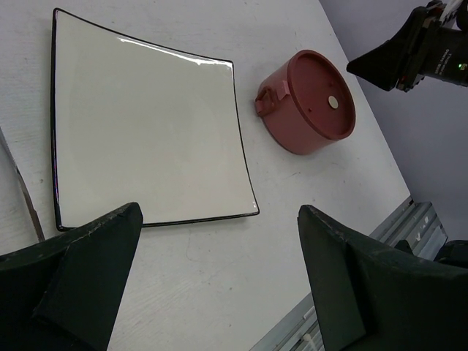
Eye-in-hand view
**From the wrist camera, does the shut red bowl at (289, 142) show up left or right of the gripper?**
right

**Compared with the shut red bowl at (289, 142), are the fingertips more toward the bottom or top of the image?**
bottom

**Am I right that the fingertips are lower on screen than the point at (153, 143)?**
yes

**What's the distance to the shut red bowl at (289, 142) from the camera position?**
~431 mm

